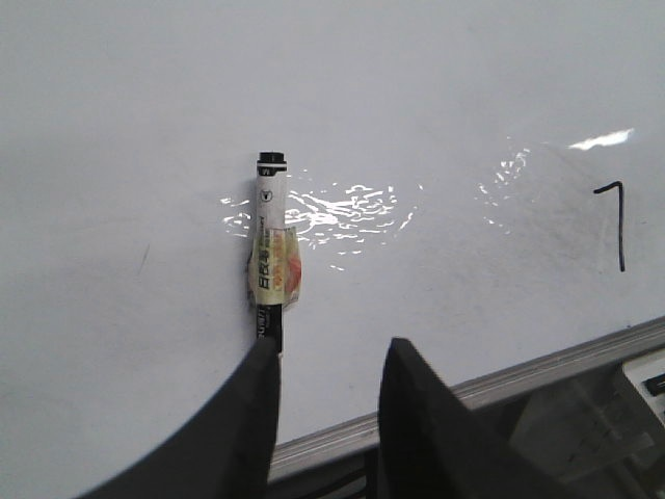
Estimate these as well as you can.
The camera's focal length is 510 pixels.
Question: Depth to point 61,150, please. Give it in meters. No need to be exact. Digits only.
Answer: 0.26

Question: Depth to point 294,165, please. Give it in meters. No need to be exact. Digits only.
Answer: 0.29

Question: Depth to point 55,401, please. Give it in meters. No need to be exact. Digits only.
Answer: 0.27

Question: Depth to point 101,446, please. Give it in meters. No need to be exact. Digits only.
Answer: 0.28

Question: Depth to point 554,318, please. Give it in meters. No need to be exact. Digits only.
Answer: 0.34

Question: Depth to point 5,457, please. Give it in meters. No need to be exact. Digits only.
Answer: 0.26

